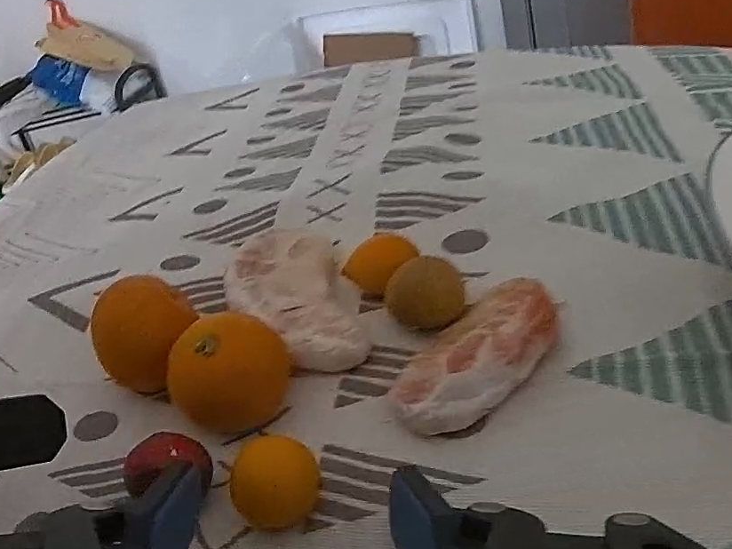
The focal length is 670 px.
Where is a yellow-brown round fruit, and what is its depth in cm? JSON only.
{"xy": [424, 290], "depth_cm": 21.6}
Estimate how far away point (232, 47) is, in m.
1.738
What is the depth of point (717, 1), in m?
0.511
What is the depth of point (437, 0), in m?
1.484
